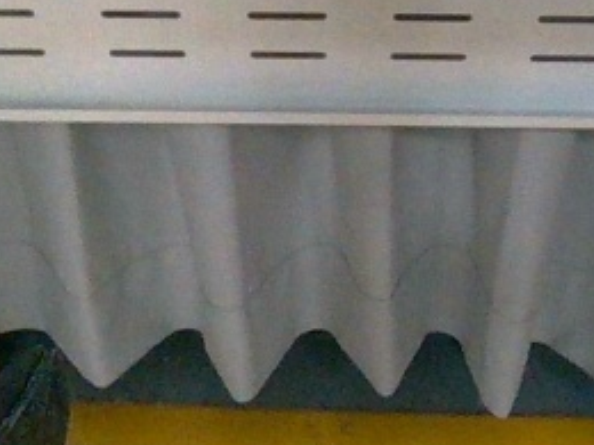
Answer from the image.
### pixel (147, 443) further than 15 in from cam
yes

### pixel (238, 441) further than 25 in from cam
yes

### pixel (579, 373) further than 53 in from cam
no

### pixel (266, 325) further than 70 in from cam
no

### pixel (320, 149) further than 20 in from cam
yes

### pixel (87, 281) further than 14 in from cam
yes

